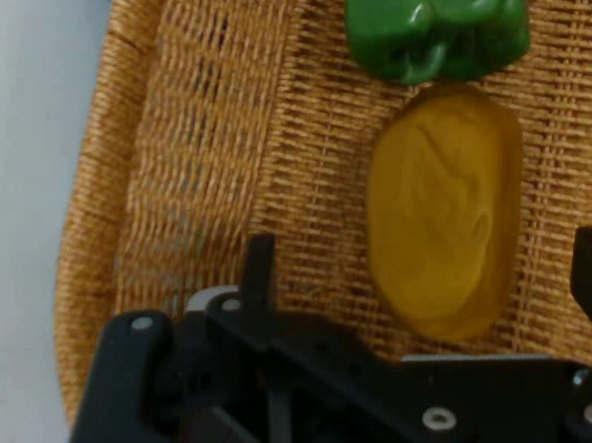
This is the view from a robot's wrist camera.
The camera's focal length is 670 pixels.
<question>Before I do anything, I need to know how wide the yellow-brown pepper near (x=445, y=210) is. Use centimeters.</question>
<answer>5.4cm.</answer>
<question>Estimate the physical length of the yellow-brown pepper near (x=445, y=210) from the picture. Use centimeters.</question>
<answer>8.7cm.</answer>
